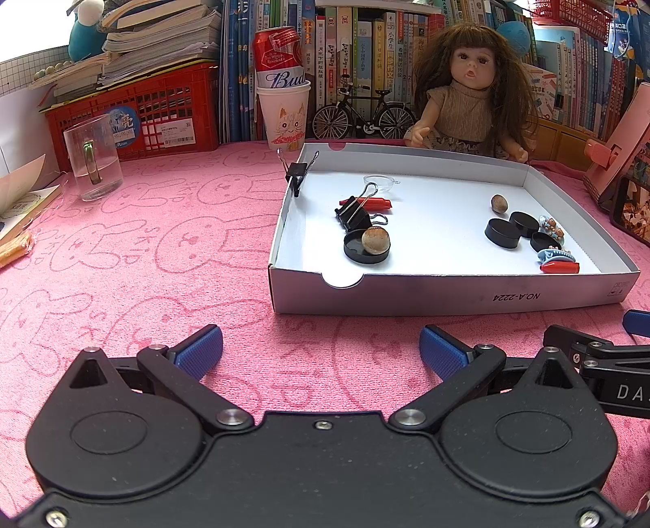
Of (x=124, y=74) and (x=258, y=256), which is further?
(x=124, y=74)

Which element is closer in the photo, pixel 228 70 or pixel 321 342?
pixel 321 342

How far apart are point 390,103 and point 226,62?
271mm

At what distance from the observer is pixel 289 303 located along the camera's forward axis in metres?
0.167

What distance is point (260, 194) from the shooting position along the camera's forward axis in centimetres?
30.2

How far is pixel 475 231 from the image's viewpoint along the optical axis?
0.248 meters

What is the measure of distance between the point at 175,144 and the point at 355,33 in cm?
34.8

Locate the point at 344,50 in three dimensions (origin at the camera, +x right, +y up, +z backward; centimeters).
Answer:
(3.4, 33.0, -40.6)

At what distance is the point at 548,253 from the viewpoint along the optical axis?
203mm

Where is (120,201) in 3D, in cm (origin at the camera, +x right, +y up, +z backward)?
(-24.3, 6.6, -30.2)

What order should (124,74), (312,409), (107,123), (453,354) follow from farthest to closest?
(124,74) → (107,123) → (312,409) → (453,354)

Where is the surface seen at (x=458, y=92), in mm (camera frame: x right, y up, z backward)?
(193, 234, -358)

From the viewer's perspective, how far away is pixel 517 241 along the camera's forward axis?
22.6cm

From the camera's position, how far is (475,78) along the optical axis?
0.320 metres

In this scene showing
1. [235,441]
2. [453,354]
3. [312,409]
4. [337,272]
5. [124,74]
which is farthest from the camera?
[124,74]

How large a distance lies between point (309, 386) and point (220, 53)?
19.38 inches

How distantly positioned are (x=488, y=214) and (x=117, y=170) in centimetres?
46.0

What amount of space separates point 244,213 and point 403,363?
0.192 meters

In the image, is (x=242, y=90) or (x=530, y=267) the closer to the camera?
(x=530, y=267)

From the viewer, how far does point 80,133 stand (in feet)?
0.851

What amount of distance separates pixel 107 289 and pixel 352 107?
0.426m

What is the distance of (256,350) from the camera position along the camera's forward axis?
153 mm

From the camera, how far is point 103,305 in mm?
171
